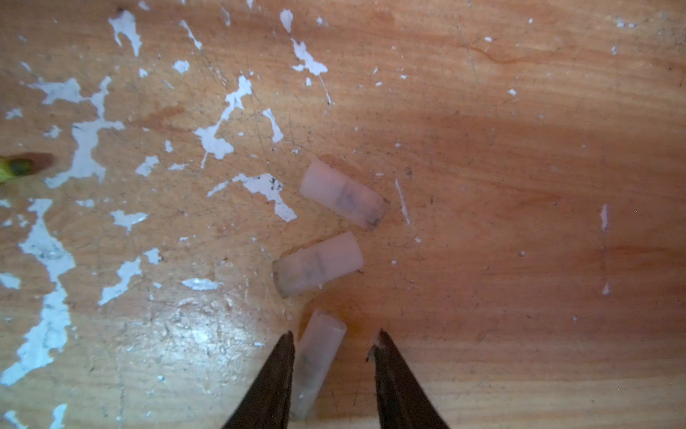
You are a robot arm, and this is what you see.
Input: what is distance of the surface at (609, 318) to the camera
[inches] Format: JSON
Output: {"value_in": 4.7}
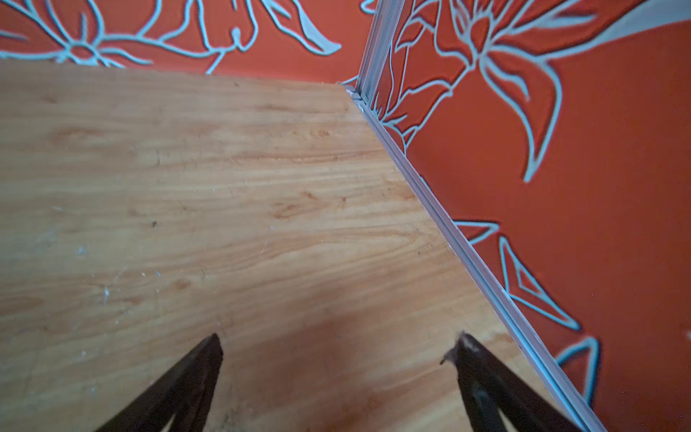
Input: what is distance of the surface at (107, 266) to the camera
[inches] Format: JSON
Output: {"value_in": 7.1}
